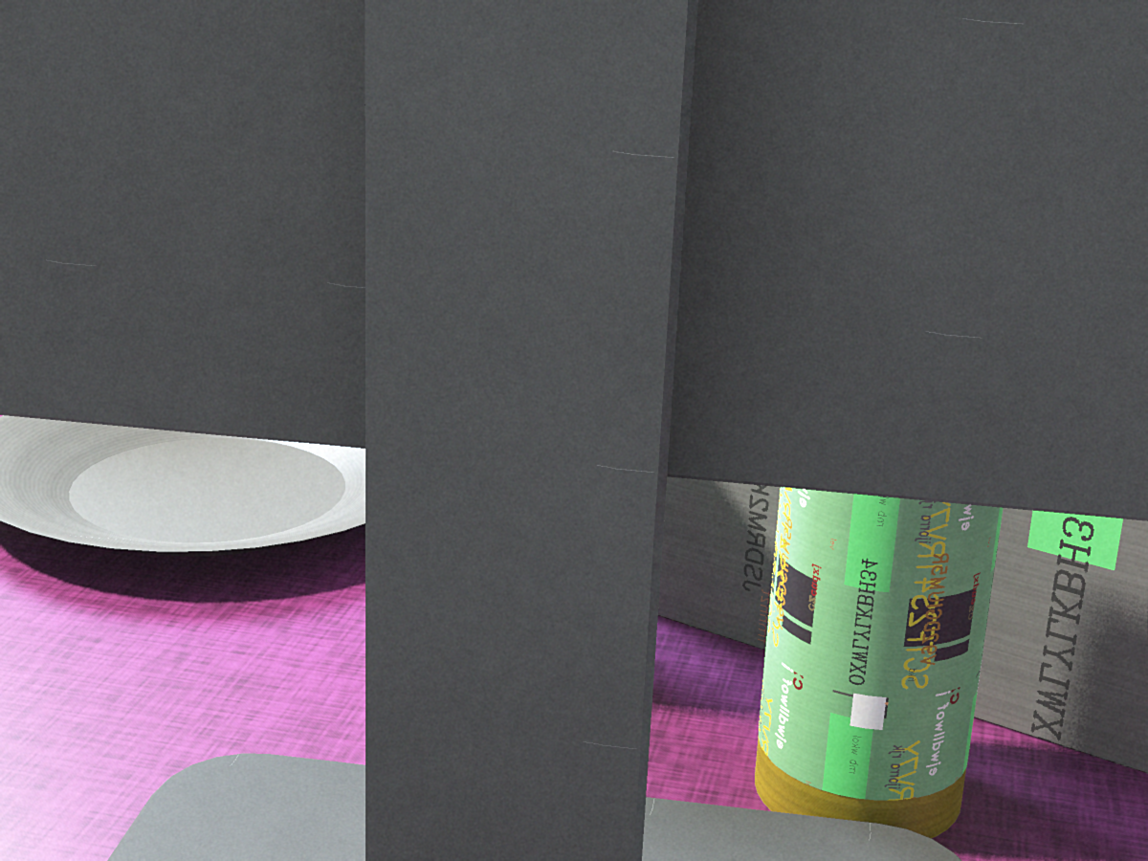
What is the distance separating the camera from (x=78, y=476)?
0.683m

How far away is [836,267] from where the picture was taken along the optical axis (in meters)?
0.328

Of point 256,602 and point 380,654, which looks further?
point 256,602

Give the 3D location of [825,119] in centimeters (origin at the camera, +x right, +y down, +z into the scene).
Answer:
(4.6, -5.7, 31.9)

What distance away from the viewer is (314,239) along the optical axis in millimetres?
341

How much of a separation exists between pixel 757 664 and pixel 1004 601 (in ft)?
0.285

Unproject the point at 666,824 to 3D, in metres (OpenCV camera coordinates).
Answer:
(0.025, 0.105, 0.463)

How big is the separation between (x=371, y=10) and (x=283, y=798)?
0.244m

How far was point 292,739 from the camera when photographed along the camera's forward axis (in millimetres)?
514

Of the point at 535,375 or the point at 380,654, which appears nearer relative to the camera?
the point at 535,375

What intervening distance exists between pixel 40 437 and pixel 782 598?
35.3 centimetres

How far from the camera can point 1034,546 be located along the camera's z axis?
20.28 inches

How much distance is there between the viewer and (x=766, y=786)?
0.490 m

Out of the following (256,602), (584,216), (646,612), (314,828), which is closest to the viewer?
(584,216)

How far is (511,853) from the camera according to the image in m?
0.352

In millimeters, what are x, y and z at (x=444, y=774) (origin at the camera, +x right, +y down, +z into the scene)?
(-26, 69, 348)

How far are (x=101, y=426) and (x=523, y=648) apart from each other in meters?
0.426

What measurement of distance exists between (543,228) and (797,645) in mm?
196

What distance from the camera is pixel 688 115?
314mm

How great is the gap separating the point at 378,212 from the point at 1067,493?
0.467ft

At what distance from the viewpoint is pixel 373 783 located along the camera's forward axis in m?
0.351

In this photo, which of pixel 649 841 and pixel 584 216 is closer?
pixel 584 216

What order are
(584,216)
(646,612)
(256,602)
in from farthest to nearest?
(256,602)
(646,612)
(584,216)
